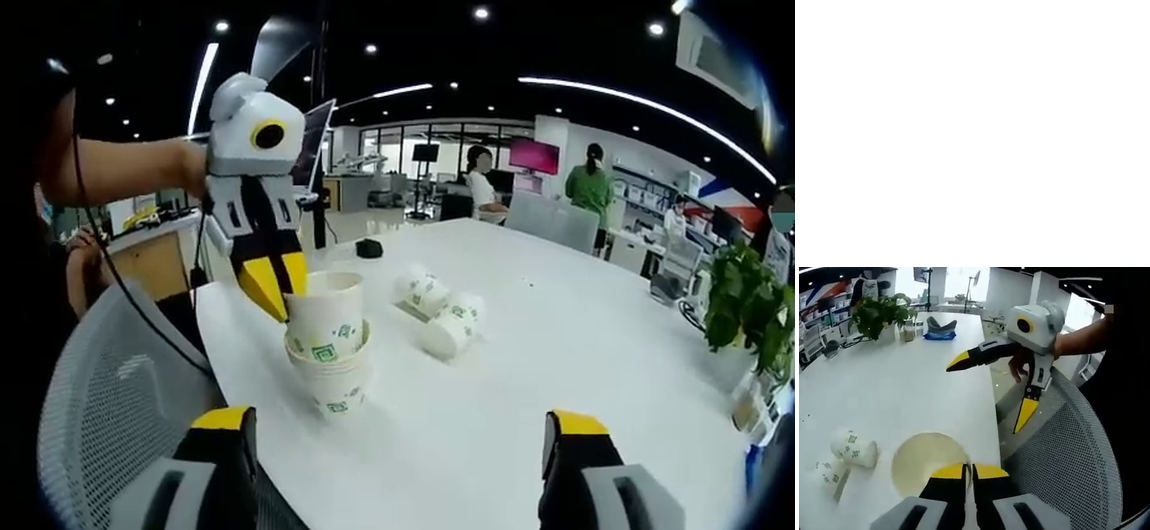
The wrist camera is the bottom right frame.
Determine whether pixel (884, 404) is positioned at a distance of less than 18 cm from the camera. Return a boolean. False
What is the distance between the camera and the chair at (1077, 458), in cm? 16.6
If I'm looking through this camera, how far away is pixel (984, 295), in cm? 426.3
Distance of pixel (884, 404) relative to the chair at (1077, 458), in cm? 43.9
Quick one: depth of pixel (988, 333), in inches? 148.1
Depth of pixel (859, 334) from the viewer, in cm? 75.7
